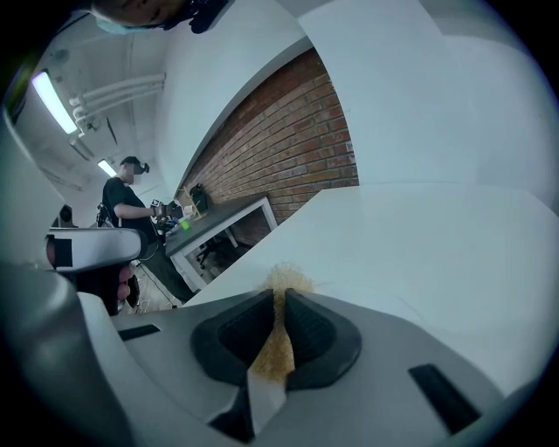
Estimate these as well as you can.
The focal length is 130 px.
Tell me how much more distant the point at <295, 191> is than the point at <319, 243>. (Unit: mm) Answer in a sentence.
With the point at <319, 243> set to zero depth, the point at <295, 191> sits at 618mm.
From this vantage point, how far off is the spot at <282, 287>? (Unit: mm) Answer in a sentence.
The image puts the spot at <282, 287> at a depth of 109mm.
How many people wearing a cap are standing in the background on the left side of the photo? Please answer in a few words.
One person.
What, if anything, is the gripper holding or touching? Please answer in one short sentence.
The gripper is holding a thin object with tan bristle-like material at its end.
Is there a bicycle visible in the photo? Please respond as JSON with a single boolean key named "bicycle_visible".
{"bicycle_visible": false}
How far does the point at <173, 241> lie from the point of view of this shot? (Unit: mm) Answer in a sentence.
Seen from the camera, the point at <173, 241> lies at a depth of 723mm.
